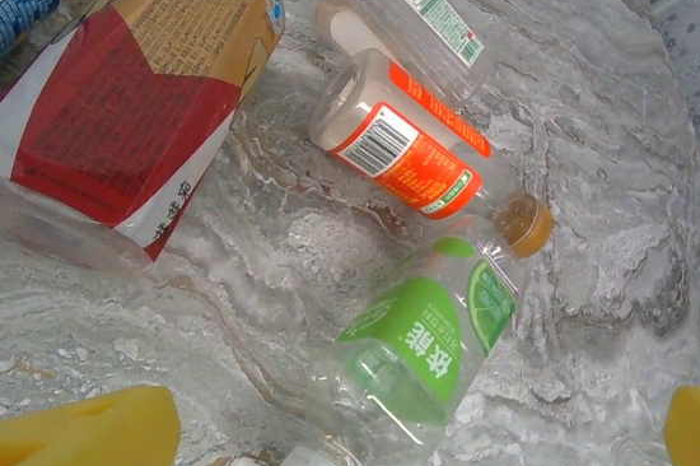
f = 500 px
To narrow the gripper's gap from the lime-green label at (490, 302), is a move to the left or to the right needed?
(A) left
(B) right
B
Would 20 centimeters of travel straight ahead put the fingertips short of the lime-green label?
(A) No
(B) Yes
A
